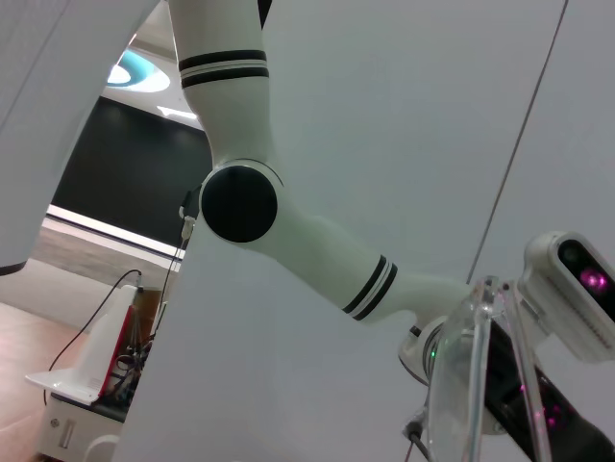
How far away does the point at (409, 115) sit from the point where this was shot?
77.9 centimeters
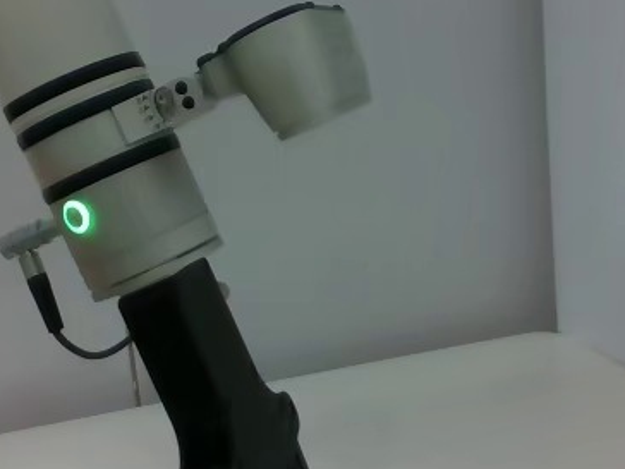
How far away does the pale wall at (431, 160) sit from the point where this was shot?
85.2 centimeters
